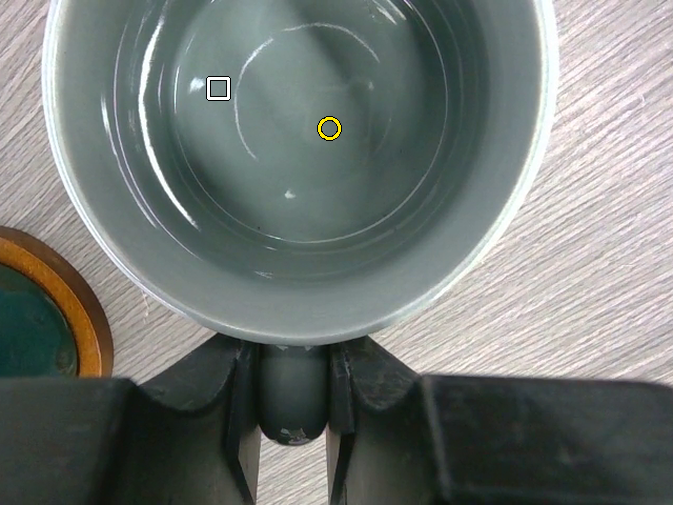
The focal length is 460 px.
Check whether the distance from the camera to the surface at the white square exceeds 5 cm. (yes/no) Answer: yes
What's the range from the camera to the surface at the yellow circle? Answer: 14.0 cm
